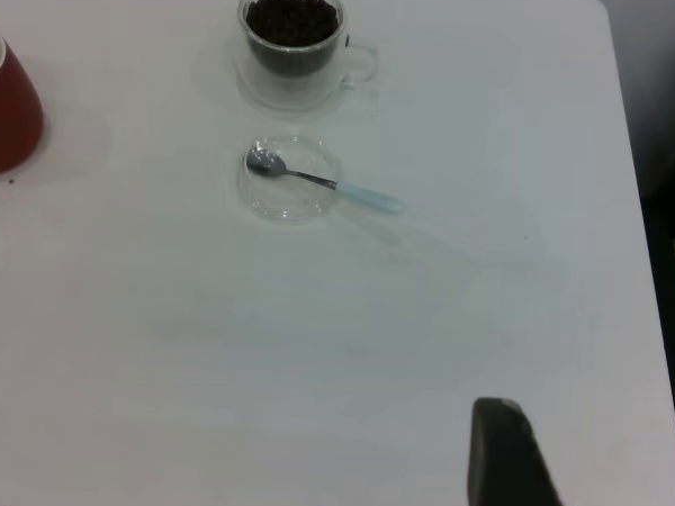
Measure the straight-line distance from the spoon located at <323, 184> to the spot at pixel <419, 213>.
(A) 14.1 centimetres
(B) 40.9 centimetres
(C) 24.0 centimetres
(D) 8.2 centimetres
=> D
What depth does the camera see the spot at pixel <269, 161> at?
(A) 57.0 centimetres
(B) 97.0 centimetres
=> A
Tell me the distance from the viewpoint to the spoon located at <323, 184>.
(A) 31.7 centimetres
(B) 182.5 centimetres
(C) 56.8 centimetres
(D) 101.8 centimetres
=> C
Is the distance from the camera to the spot at pixel <414, 360> greater than the distance to the spot at pixel <518, 10>?
(A) Yes
(B) No
=> B
Compare the depth of the spot at pixel <525, 65> and the spot at pixel <419, 213>; which is closer to the camera?
(A) the spot at pixel <525, 65>
(B) the spot at pixel <419, 213>
=> B
farther from camera: the spot at pixel <668, 273> or the spot at pixel <648, 440>?
(A) the spot at pixel <648, 440>
(B) the spot at pixel <668, 273>
=> B
